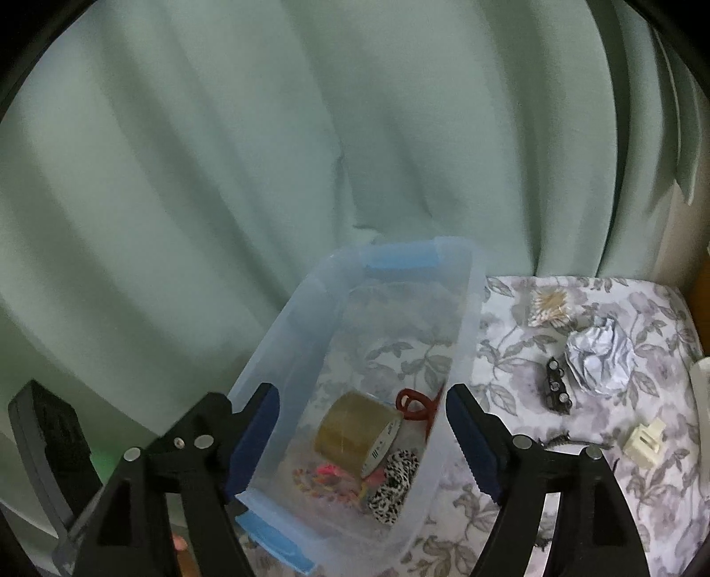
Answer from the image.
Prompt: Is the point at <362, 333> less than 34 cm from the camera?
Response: No

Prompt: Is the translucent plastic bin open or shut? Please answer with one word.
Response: Open

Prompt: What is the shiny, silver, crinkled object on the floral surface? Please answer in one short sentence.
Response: It is a crumpled piece of aluminium foil.

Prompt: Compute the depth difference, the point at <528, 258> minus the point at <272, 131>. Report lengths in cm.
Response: ~7.1 cm

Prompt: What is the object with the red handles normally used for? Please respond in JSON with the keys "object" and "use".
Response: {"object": "scissors", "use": "cutting materials such as paper or tape"}

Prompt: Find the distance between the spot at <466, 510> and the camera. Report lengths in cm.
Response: ~21.6 cm

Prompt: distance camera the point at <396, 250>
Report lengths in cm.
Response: ~30.6 cm

